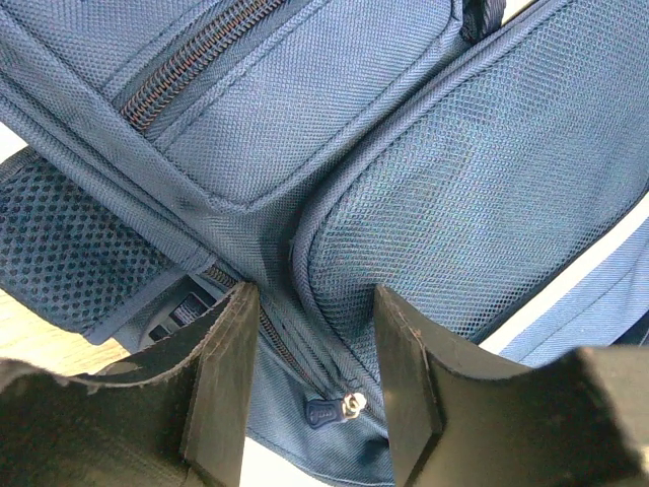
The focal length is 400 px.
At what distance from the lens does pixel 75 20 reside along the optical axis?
91 mm

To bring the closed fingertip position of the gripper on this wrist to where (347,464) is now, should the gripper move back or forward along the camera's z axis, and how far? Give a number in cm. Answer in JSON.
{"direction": "forward", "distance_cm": 3.7}

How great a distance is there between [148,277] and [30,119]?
0.06 meters

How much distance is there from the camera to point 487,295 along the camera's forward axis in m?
0.16

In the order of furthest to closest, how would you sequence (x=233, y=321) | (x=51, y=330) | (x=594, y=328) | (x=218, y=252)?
(x=594, y=328)
(x=51, y=330)
(x=218, y=252)
(x=233, y=321)

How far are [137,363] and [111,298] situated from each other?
0.08 meters

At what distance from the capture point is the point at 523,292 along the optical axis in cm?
16.7

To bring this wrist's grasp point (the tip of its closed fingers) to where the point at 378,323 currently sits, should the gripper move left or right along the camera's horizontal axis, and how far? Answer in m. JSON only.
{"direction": "right", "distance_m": 0.021}

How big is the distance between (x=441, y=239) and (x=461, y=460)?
0.287ft

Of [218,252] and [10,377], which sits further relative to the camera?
[218,252]

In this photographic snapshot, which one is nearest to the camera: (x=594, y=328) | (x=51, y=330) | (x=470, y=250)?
(x=470, y=250)

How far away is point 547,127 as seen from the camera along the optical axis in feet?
0.49

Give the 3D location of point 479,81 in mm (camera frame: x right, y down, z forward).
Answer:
(50, -54, 130)

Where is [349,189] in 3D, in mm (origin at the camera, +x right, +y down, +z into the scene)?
(7, -17, 121)

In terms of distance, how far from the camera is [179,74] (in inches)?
4.00

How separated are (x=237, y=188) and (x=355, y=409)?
9.9cm

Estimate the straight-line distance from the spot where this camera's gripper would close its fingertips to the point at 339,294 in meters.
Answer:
0.02

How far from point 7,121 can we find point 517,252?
0.17 meters

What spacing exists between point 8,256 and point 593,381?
0.511 ft

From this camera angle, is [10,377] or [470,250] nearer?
[10,377]

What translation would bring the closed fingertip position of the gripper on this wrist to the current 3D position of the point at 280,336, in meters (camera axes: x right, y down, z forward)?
(-0.014, 0.016, 0.000)

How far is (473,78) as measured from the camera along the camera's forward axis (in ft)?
0.42

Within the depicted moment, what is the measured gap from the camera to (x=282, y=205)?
0.405ft

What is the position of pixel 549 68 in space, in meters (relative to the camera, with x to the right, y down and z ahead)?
(0.079, -0.063, 0.140)

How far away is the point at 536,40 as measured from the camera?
0.440 feet

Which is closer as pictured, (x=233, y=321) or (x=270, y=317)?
(x=233, y=321)

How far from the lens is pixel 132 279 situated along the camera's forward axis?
0.14 metres
